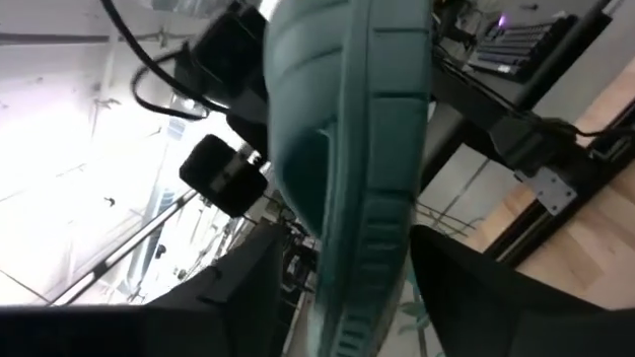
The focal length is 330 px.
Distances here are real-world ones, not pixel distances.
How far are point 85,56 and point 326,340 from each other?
2.987m

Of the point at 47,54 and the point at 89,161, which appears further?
the point at 89,161

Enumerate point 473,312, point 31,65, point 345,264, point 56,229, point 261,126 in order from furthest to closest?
point 56,229 → point 31,65 → point 261,126 → point 345,264 → point 473,312

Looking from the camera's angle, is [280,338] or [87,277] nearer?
[87,277]

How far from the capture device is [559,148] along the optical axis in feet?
1.602

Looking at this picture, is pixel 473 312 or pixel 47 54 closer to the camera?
pixel 473 312

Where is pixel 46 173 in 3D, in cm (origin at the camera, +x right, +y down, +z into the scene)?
(-204.9, -3.5, 245.9)

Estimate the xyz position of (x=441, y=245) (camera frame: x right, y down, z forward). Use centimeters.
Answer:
(3.3, 1.8, 8.7)

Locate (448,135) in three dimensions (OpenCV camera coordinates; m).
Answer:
(0.346, -0.114, 0.863)

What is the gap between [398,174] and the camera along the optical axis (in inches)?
3.41

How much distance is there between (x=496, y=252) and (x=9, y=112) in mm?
2719

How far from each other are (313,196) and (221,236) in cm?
505.3

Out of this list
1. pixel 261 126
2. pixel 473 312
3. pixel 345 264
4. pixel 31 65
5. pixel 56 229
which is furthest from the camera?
pixel 56 229

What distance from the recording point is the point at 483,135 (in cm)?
82.7

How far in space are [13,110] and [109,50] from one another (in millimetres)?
819

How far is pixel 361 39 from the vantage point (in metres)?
0.085

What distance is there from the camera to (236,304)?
6.1cm

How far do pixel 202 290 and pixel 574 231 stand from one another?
2.039 feet

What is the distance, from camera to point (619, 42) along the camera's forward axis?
2.051ft

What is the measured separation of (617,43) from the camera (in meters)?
0.629

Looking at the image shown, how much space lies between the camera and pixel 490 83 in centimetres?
89.6

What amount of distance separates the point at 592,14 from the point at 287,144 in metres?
0.851

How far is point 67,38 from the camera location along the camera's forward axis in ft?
7.150
